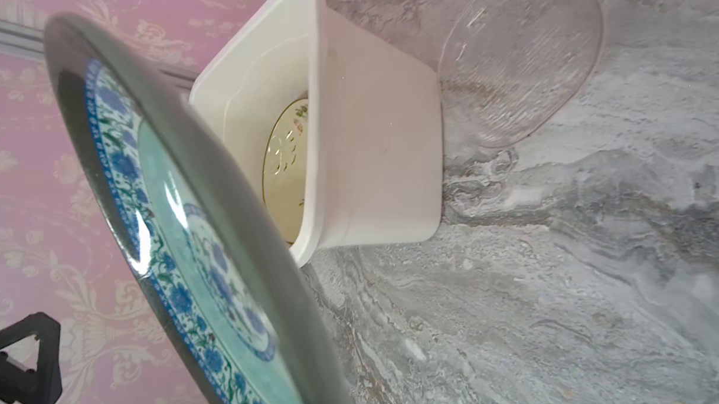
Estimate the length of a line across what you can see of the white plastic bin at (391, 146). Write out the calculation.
Actual span ≈ 25.9 cm
Edges: (259, 8), (415, 241)
Span in pixels = √((415 - 259)² + (241 - 8)²) = 280 px
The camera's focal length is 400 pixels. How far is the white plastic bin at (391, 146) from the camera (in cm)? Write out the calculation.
Depth = focal length × actual span / span in pixels = 400 × 25.9 / 280 = 37.0 cm
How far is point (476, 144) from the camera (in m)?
0.393
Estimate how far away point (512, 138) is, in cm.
36.3
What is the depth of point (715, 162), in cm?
25.2
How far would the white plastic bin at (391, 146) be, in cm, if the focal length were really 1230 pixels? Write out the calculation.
Depth = focal length × actual span / span in pixels = 1230 × 25.9 / 280 = 113.8 cm
